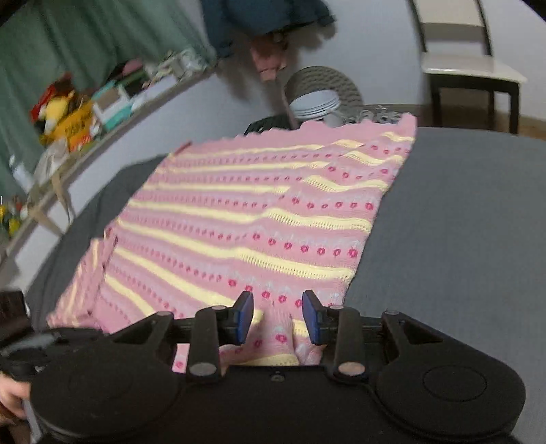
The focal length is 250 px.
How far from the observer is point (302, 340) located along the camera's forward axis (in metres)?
0.163

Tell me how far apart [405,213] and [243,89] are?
1451 millimetres

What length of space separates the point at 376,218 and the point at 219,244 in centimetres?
16.0

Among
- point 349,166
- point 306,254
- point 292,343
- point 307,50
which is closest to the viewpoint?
point 292,343

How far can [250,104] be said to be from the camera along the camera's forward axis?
4.565 feet

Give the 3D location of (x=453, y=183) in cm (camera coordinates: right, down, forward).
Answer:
(16.9, -5.3, 20.1)

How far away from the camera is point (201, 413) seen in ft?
0.140

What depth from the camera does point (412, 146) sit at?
0.258 meters

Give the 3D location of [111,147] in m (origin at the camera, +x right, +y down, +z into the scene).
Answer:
(-0.662, -0.361, 0.813)

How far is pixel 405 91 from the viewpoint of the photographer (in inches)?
43.53

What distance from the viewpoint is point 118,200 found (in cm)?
57.1

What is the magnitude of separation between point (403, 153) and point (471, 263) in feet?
0.491

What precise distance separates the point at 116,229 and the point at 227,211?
0.956 ft

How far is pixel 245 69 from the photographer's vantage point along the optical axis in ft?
4.259

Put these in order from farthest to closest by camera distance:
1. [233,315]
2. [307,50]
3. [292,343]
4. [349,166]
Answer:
1. [307,50]
2. [349,166]
3. [292,343]
4. [233,315]

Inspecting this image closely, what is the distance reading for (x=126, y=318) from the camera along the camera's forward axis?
0.258 meters

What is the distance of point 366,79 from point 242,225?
136.7 centimetres

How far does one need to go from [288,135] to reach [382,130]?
14.7cm

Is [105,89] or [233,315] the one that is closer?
[233,315]

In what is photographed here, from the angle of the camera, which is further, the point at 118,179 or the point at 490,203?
the point at 118,179

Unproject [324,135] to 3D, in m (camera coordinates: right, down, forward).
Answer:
(0.065, -0.145, 0.337)

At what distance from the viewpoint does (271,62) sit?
3.483 ft

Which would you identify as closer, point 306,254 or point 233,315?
point 233,315
